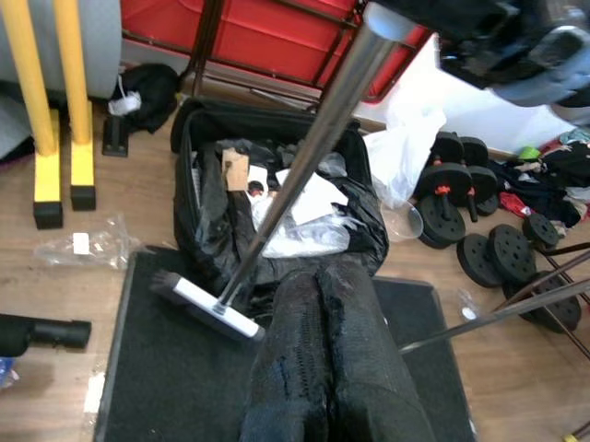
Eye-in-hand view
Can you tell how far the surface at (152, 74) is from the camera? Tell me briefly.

I'd say 101.9 centimeters.

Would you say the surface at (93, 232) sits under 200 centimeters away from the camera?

Yes.

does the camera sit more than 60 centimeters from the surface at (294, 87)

Yes.

